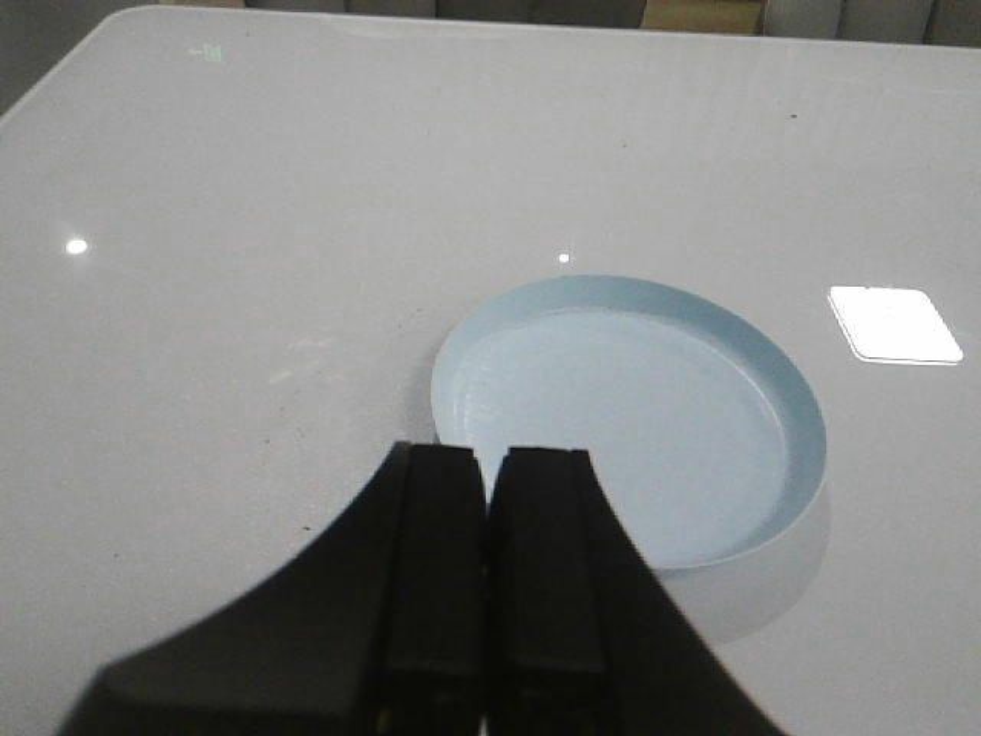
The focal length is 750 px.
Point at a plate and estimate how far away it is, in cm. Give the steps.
Position in the image: (696, 420)
Edge pixels: (456, 325), (813, 497)
Apparent size = sqrt((813 - 456)**2 + (497 - 325)**2) = 396 px
Real size ~ 19.2 cm
Depth = focal length * real size / apparent size = 750 * 19.2 / 396 = 36.4 cm
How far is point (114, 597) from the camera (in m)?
0.29
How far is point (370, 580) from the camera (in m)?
0.08
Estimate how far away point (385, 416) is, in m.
0.37
